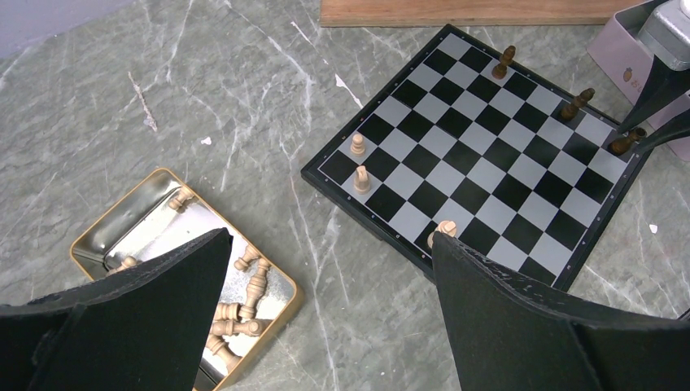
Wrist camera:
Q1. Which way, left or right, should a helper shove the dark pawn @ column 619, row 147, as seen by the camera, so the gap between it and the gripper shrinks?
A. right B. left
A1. B

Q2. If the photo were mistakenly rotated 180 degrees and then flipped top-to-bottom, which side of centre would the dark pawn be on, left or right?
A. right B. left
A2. B

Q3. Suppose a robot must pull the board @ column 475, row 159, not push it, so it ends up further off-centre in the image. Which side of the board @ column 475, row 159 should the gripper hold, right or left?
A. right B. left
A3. A

